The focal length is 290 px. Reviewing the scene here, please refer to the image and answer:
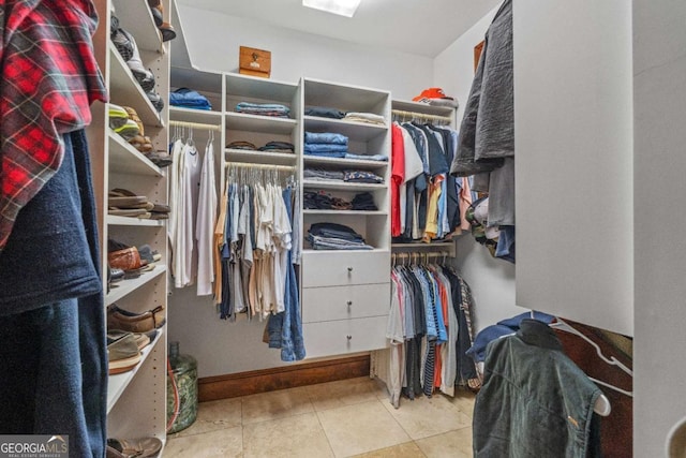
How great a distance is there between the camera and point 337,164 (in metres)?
2.15

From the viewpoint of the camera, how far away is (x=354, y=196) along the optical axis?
2.40 m

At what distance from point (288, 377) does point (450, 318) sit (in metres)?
1.27

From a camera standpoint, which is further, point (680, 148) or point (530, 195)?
point (530, 195)

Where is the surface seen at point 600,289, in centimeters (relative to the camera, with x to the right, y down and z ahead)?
(51, 12, 57)

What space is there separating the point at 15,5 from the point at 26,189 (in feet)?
0.88

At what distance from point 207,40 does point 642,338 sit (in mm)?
2617

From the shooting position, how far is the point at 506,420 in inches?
30.9

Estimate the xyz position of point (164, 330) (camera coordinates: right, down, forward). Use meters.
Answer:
(-0.80, 0.46, 1.30)

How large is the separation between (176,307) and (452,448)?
1.91 metres

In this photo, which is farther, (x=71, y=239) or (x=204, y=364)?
(x=204, y=364)

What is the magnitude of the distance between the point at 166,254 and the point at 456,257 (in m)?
2.03

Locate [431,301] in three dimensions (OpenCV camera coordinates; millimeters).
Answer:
(621, 512, 2039)

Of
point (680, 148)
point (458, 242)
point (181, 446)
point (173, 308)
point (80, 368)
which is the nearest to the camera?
point (680, 148)

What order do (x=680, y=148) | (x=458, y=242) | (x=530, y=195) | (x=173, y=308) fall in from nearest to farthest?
1. (x=680, y=148)
2. (x=530, y=195)
3. (x=173, y=308)
4. (x=458, y=242)

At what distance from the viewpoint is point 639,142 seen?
18.0 inches

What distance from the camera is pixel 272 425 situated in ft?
5.79

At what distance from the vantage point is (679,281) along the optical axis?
1.35 ft

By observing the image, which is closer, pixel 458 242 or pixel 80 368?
pixel 80 368

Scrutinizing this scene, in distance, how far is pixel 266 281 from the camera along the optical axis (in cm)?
179

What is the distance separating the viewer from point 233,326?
2.11 meters

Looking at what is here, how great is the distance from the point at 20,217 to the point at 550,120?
3.29 ft

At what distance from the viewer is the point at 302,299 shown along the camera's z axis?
186cm
